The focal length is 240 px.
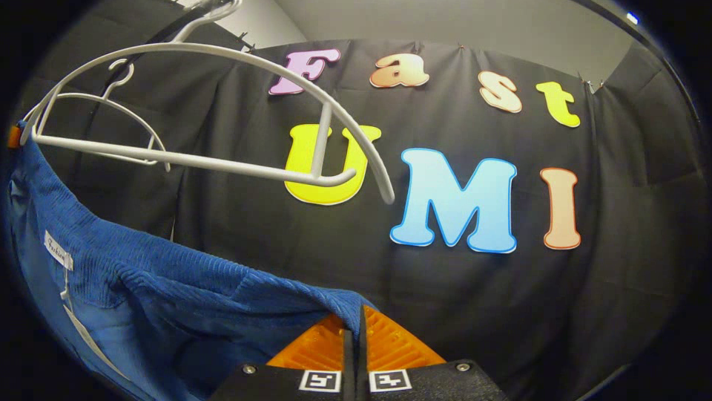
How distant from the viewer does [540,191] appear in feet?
1.857

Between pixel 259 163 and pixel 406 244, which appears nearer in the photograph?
pixel 406 244

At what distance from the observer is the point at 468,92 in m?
0.696

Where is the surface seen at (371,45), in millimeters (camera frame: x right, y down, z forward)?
(68, -739, 800)

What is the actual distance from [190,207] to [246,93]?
596 millimetres

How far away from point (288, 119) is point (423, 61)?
0.586 m

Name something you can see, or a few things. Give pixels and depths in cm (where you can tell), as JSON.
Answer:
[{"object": "white hanger", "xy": [205, 111]}, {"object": "blue garment", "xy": [176, 297], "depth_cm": 14.4}]

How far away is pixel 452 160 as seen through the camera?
654 mm

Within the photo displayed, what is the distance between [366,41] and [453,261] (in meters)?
1.021

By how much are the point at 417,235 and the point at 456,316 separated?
287 mm

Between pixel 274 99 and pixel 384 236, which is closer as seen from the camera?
pixel 384 236

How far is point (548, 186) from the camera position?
56.2 cm

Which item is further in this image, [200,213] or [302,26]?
[302,26]

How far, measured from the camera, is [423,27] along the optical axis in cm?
168.8

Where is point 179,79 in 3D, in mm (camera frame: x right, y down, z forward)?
(-796, -617, 703)

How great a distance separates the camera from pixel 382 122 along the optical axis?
0.730 m

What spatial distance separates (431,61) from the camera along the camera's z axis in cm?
74.2

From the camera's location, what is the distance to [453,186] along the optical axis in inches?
25.01
